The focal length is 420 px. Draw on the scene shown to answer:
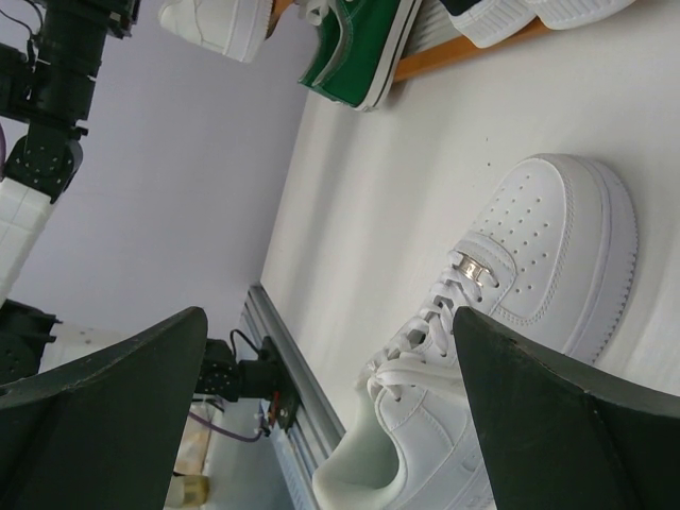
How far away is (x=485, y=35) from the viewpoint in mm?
313

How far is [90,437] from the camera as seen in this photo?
77 mm

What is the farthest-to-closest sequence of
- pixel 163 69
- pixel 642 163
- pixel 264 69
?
1. pixel 264 69
2. pixel 163 69
3. pixel 642 163

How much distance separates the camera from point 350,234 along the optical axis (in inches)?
22.17

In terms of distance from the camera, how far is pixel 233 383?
64.2cm

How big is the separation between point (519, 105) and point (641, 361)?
0.688 ft

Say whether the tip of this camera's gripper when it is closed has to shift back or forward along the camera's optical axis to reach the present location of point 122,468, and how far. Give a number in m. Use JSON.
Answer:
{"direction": "back", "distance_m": 0.060}

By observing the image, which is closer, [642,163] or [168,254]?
[642,163]

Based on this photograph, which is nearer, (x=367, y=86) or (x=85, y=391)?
(x=85, y=391)

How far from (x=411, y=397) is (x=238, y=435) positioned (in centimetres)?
72.3

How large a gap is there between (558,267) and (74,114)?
49.8 centimetres

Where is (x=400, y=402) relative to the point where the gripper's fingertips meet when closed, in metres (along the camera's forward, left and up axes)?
(0.099, -0.040, -0.065)

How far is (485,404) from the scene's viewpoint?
0.120 metres

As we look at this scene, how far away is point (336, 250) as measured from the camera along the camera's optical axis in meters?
0.593

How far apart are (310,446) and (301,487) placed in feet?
0.190

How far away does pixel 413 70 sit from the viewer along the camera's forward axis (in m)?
0.444

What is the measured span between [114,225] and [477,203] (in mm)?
731

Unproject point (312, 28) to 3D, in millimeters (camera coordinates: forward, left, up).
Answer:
(828, 54, 461)

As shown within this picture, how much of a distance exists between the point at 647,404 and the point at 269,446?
718mm

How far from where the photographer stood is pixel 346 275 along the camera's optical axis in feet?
1.820

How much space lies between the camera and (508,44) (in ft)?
1.145

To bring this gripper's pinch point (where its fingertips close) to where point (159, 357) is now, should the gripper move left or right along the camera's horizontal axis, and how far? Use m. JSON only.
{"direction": "left", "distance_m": 0.043}

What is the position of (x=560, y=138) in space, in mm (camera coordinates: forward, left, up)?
(294, -157, 85)

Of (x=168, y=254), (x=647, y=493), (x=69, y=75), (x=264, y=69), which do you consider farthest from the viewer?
(x=168, y=254)

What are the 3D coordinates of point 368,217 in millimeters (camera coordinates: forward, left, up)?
(525, -36, 52)

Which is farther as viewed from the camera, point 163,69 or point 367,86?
point 163,69

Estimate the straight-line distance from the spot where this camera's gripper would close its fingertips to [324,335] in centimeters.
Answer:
44.6
